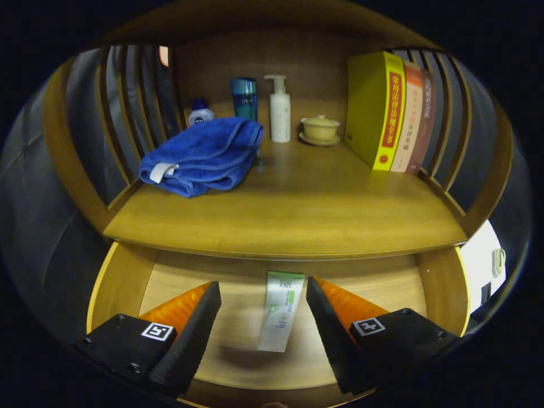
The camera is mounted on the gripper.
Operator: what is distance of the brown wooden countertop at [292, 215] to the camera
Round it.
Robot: 20cm
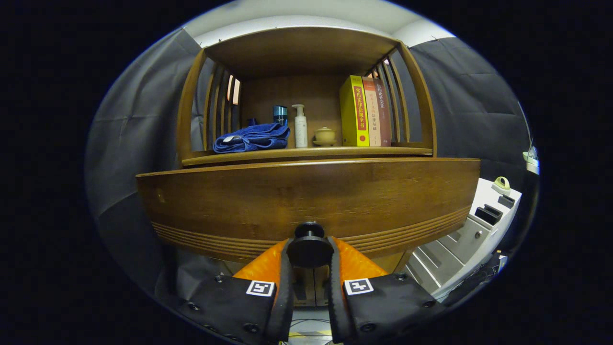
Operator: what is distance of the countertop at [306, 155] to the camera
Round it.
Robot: 25cm
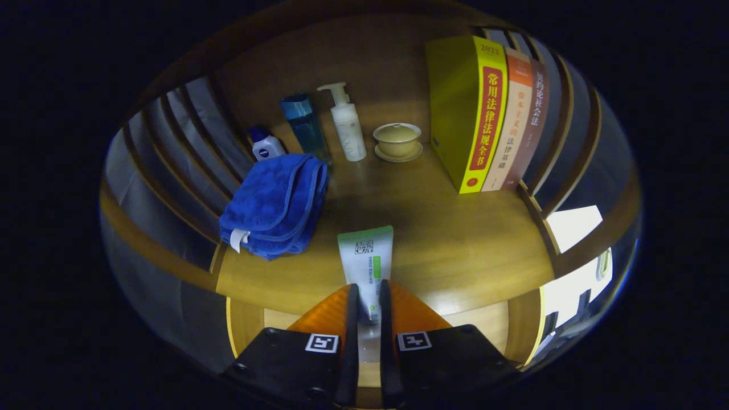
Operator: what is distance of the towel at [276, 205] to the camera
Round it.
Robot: 22cm
